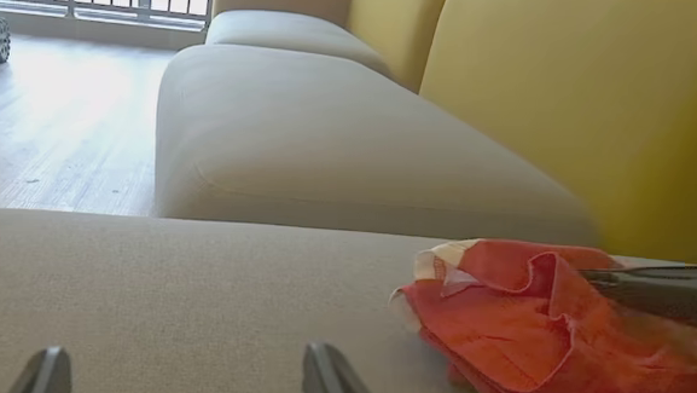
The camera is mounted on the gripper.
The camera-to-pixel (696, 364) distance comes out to 328 millimetres.
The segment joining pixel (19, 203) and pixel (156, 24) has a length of 2787 millimetres.
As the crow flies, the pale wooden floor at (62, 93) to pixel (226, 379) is 2456 millimetres.
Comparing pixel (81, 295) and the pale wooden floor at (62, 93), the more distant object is the pale wooden floor at (62, 93).
